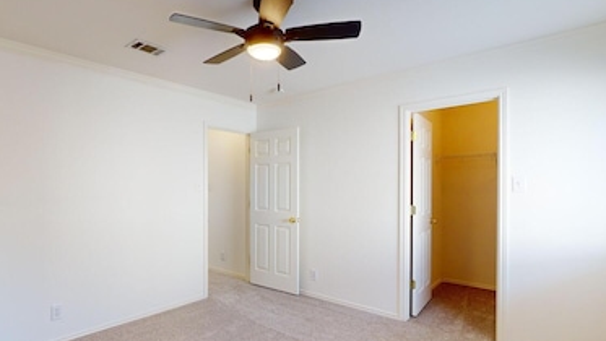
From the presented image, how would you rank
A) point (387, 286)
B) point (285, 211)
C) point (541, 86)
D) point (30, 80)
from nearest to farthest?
point (30, 80)
point (541, 86)
point (387, 286)
point (285, 211)

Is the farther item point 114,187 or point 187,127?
point 187,127

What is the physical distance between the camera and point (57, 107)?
2.71 meters

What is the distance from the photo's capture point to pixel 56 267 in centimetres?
263

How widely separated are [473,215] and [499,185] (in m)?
2.06

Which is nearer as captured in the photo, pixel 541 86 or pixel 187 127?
pixel 541 86

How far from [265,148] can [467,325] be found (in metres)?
2.77

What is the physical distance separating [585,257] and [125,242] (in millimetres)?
3642

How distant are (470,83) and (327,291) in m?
2.45

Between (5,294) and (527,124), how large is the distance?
4118 mm

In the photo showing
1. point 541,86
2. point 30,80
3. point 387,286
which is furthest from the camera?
point 387,286

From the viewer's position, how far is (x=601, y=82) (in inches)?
112

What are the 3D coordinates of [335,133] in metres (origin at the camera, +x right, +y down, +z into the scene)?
(0.30, -0.37, 3.99)

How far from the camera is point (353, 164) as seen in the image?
12.7ft

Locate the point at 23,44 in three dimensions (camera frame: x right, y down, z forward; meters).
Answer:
(-2.12, -0.95, 2.48)

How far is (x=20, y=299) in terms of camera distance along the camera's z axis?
7.89 ft

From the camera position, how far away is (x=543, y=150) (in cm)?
299

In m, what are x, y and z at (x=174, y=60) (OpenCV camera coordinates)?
(-1.12, -0.93, 3.00)

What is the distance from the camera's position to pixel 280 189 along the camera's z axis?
4.34 metres

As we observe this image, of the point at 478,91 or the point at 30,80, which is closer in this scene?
the point at 30,80

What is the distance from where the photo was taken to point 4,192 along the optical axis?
2.36 metres

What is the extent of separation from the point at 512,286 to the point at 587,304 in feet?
1.41

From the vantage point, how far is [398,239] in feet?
11.8
